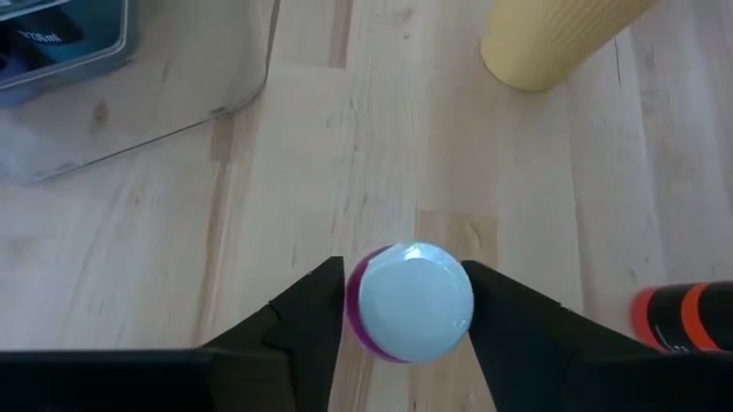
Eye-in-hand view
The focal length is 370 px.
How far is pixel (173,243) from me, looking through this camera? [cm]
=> About 18.1 centimeters.
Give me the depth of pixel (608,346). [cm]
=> About 6.0 centimeters.
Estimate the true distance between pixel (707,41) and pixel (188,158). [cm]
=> About 32.5 centimeters.
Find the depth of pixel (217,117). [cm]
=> About 20.0 centimeters.
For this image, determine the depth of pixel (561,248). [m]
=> About 0.193 meters.
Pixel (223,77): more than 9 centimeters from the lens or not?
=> Yes.
